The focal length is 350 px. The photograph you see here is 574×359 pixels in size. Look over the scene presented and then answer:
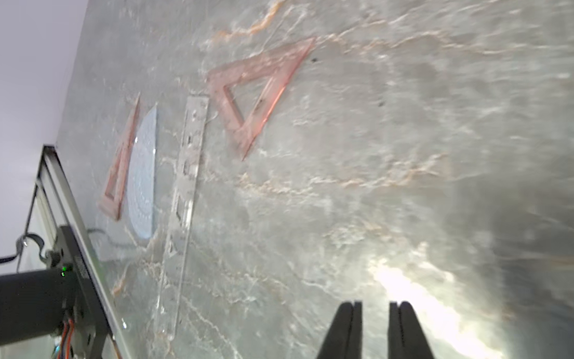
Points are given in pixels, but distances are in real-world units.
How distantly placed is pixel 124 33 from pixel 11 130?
0.32 metres

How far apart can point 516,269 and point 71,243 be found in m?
0.51

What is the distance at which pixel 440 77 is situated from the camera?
0.411ft

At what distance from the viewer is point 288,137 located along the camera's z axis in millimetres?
198

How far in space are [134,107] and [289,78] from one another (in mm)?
246

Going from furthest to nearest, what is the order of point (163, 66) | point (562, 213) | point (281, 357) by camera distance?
point (163, 66), point (281, 357), point (562, 213)

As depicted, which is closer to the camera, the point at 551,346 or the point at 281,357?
the point at 551,346

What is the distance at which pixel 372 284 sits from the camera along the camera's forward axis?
0.492 feet

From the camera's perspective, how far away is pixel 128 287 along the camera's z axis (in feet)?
1.19

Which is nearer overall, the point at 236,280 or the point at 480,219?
the point at 480,219

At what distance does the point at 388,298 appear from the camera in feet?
0.47

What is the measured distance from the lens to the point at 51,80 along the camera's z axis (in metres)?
0.63

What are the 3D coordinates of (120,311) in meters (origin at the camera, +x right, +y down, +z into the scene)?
(-0.138, 0.104, 0.369)

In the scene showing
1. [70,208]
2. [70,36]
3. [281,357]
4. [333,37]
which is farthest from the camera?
[70,36]

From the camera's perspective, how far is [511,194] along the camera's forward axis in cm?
10.5

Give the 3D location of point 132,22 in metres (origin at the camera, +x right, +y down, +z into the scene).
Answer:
(-0.167, -0.166, 0.422)

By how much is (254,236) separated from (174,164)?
4.80 inches

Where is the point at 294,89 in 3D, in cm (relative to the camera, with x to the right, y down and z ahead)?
(0.5, -4.7, 19.6)

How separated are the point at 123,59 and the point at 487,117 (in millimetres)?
421

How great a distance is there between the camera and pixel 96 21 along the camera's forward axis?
1.793 feet

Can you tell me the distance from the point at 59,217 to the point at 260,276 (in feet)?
1.50

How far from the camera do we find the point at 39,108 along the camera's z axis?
645mm
